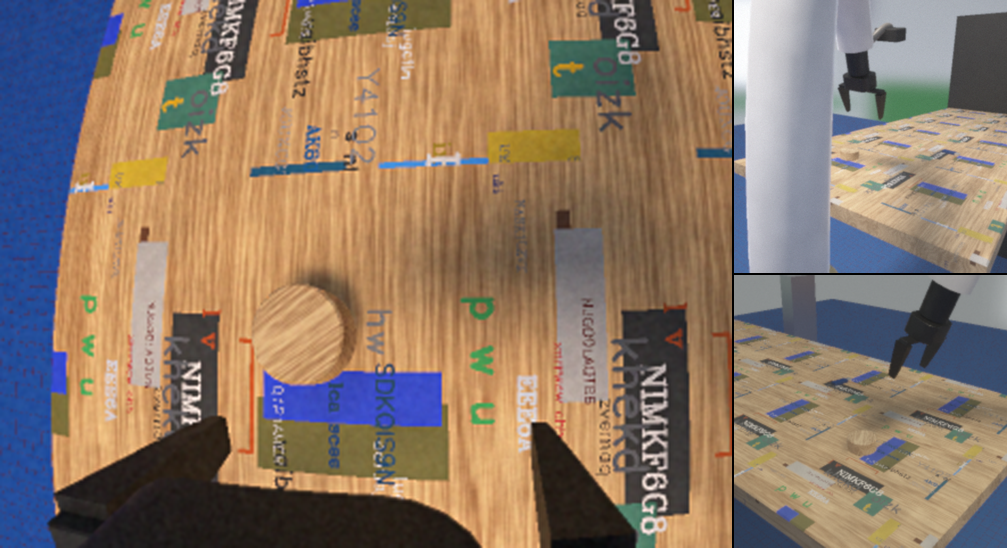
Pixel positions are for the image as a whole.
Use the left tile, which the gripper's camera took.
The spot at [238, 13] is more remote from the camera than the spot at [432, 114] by 4.8 cm.
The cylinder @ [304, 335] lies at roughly 26.0 cm from the camera.
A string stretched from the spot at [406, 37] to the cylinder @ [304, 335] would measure 16.2 cm.
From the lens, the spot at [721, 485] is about 21.5 cm away.
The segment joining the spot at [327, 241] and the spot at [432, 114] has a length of 8.1 cm.
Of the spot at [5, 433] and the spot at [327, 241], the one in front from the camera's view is the spot at [327, 241].
